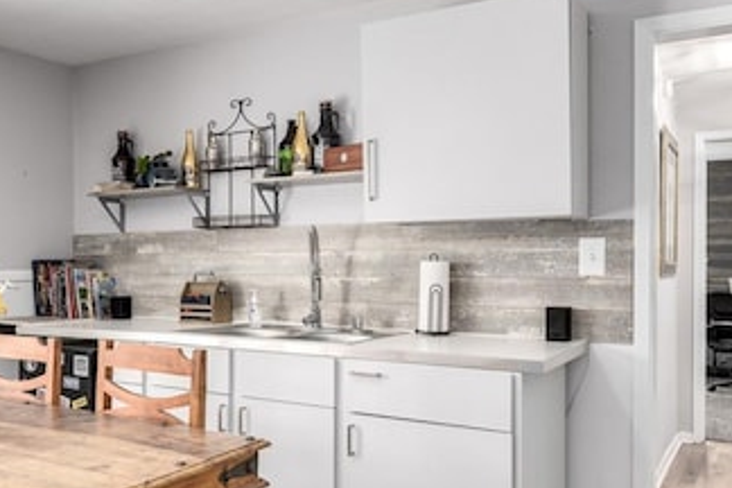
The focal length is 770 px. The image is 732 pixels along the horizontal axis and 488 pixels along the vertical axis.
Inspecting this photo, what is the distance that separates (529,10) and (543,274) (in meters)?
0.99

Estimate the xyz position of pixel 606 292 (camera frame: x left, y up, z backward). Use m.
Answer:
(-0.88, -0.18, -2.98)

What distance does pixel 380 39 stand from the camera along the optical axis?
9.89 feet

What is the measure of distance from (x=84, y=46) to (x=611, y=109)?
2587 millimetres

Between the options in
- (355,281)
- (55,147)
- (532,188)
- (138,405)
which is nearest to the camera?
(138,405)

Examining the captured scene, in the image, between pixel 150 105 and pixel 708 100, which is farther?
pixel 708 100

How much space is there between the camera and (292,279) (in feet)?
11.8

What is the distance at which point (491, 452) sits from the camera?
2.47m

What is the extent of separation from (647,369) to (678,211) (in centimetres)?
253

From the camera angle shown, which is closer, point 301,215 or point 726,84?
point 301,215

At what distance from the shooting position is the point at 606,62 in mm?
3004

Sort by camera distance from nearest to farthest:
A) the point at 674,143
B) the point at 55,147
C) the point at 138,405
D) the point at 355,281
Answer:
the point at 138,405, the point at 355,281, the point at 55,147, the point at 674,143

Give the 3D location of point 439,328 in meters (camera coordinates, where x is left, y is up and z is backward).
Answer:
(-0.28, -0.34, -3.12)

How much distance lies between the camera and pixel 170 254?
12.9 ft

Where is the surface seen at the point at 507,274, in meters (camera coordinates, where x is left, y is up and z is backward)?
(-0.55, -0.12, -3.15)

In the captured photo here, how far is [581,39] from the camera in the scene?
2.90 metres

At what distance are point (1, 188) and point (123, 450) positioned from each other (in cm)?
261

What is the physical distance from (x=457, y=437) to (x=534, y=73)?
1.27 m

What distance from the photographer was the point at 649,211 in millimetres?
2922

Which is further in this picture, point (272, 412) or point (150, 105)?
point (150, 105)

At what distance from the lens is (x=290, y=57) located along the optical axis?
11.8ft

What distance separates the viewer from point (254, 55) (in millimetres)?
3705

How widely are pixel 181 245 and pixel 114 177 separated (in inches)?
21.2
